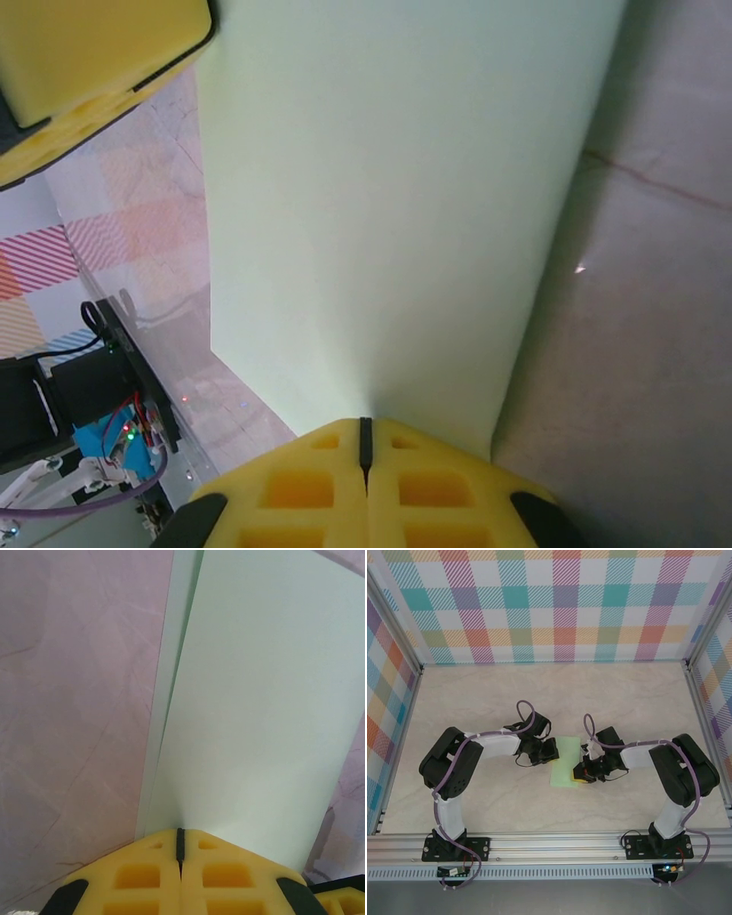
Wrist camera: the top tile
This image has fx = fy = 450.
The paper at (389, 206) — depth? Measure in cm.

Approx. 6.7 centimeters.

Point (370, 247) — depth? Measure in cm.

Approx. 7.5 centimeters.

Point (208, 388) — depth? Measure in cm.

Approx. 22.0 centimeters.

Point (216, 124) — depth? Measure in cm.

Approx. 10.6 centimeters.

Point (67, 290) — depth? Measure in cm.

Approx. 66.8 centimeters.

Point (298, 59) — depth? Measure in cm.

Approx. 7.2 centimeters.

